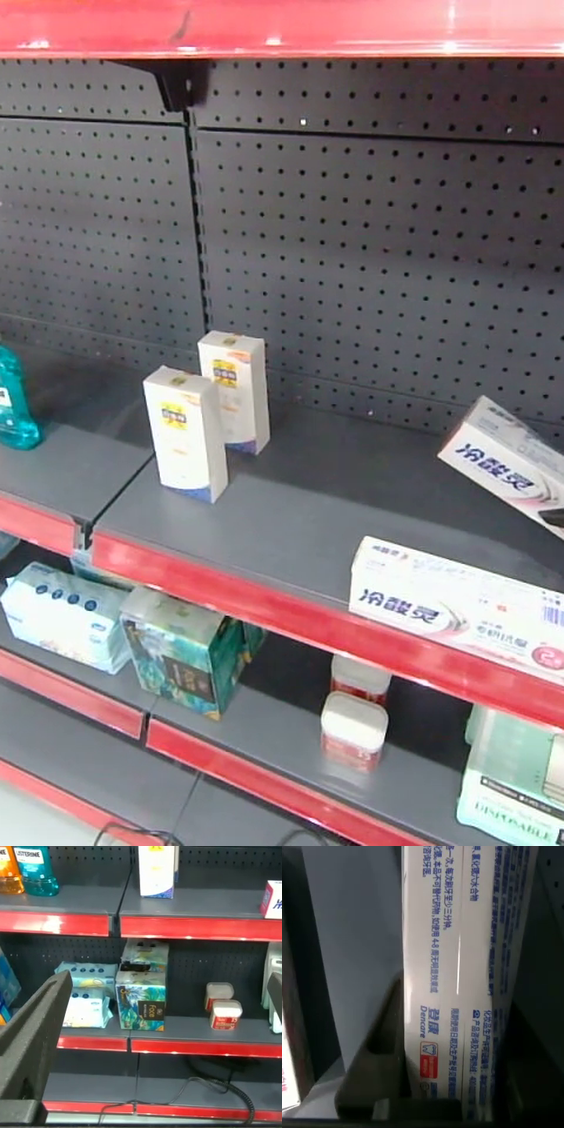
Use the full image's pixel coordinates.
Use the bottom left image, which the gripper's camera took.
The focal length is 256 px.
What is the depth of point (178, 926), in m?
0.493
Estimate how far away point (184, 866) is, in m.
0.695
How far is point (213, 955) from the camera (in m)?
0.886
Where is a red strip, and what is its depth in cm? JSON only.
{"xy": [5, 920], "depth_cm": 49.9}
